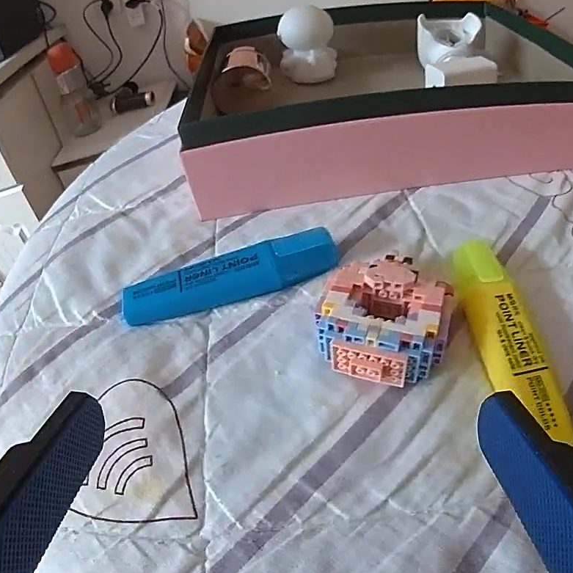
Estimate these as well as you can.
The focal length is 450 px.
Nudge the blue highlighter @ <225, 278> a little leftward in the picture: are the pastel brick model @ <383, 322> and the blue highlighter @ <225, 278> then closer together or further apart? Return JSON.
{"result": "further apart"}
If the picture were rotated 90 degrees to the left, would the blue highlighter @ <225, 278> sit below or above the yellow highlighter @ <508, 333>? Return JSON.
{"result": "below"}
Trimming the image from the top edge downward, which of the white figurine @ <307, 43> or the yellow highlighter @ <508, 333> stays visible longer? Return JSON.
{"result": "the yellow highlighter"}
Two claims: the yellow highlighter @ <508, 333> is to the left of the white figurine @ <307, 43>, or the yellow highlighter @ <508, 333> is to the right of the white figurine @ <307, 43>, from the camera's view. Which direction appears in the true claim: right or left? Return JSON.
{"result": "right"}
